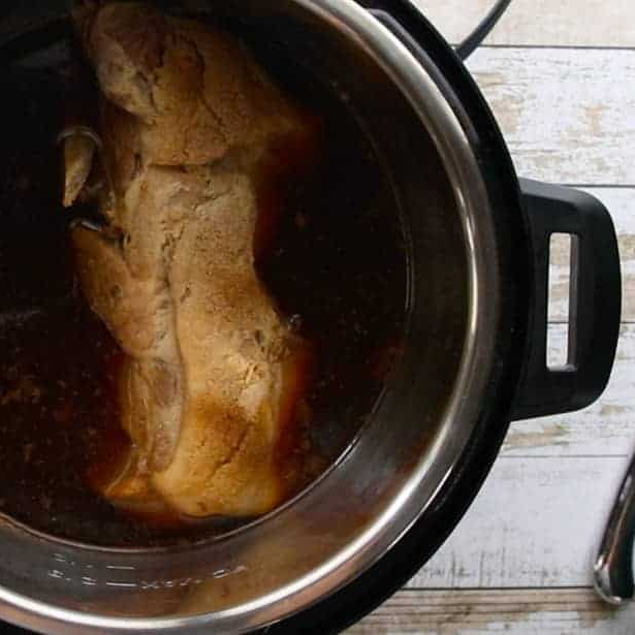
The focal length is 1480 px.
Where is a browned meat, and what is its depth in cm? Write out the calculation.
Pixel: (187, 259)
Opposite edges: (164, 14), (210, 512)
Apparent span = sqrt((210 - 164)**2 + (512 - 14)**2) = 500 px
Real span ~ 19.1 cm
Distance from the camera = focal length * real span / apparent span = 1480 * 19.1 / 500 = 56.5 cm
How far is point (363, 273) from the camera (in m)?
0.58
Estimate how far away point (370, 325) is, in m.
0.59
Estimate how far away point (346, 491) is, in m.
0.58
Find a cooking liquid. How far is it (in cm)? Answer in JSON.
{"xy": [51, 348], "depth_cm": 58.1}
